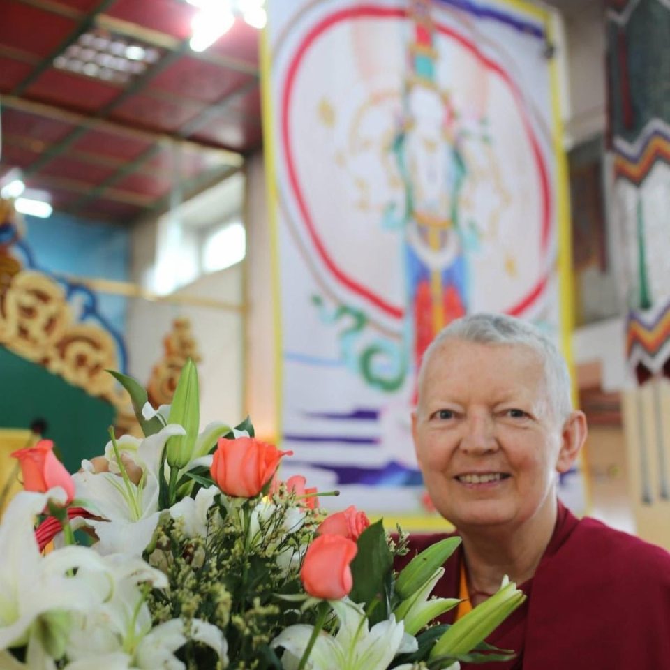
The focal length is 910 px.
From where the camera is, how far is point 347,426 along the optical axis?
3.38 m

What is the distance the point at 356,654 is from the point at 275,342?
8.36 feet

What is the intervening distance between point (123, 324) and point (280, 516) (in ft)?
15.7

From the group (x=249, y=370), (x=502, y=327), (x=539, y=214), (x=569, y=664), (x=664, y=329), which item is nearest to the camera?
(x=569, y=664)

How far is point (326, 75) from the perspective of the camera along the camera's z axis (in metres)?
3.63

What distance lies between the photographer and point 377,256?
367cm

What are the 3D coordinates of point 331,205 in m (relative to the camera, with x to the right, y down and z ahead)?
(-0.01, -0.50, 3.54)

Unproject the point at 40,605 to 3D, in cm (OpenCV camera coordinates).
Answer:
(-20, 18, 61)

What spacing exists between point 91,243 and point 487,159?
481cm

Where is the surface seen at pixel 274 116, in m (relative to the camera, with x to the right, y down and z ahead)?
(-0.23, -0.82, 3.39)

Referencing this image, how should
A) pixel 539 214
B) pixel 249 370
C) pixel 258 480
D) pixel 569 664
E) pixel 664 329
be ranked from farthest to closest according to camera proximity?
1. pixel 249 370
2. pixel 539 214
3. pixel 664 329
4. pixel 569 664
5. pixel 258 480

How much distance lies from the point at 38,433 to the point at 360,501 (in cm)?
117

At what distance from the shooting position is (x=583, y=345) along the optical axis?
6.96 m

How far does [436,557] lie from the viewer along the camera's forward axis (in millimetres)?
798

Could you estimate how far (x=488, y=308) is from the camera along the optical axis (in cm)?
399

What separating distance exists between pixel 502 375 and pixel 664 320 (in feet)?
7.82

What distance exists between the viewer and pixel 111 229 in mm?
8383

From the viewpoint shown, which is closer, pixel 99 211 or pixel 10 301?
pixel 10 301

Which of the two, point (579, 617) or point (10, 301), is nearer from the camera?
point (579, 617)

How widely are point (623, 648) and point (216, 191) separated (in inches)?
288

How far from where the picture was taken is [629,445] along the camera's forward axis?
4.11m

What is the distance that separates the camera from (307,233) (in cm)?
342

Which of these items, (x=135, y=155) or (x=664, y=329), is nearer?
(x=664, y=329)
